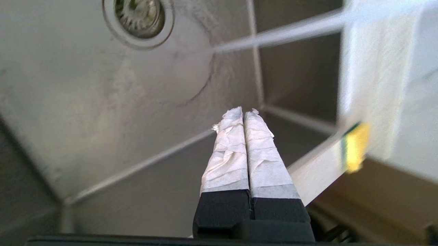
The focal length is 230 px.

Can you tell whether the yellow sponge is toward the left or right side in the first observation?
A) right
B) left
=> A) right
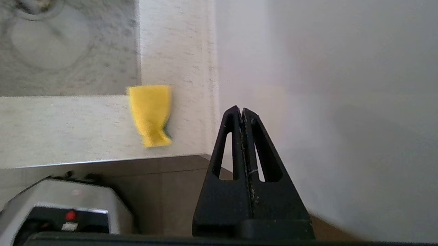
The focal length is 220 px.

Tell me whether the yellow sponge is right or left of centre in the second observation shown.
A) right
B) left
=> B) left
